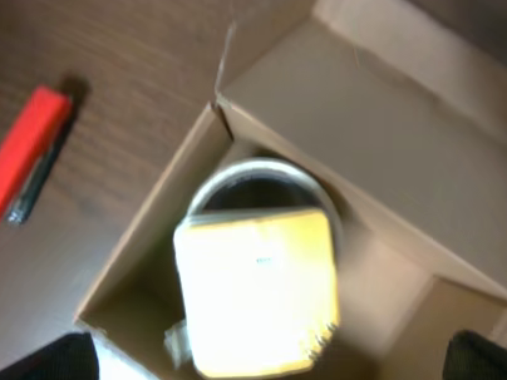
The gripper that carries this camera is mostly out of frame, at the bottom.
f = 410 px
Query: The gripper must shift which way to line up with the box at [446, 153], left or right?
Result: right
Query: how much further does the gripper need to advance to be level with the box
In millimeters, please. Roughly is fine.
Result: about 178 mm
